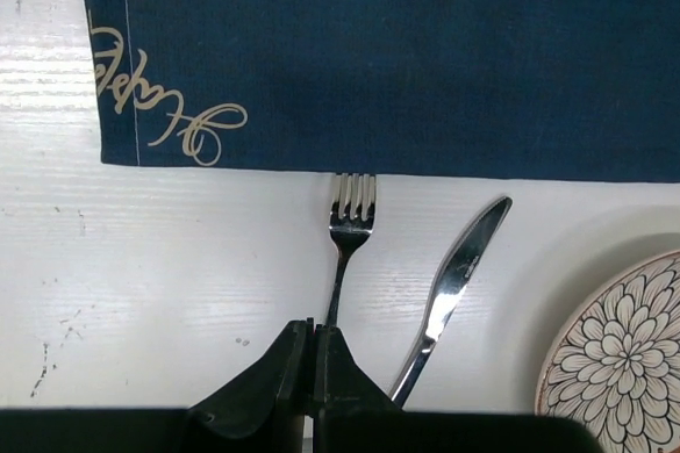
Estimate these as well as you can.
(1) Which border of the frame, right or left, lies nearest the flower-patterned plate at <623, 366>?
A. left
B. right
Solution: B
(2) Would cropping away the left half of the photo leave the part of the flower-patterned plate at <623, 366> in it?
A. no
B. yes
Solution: B
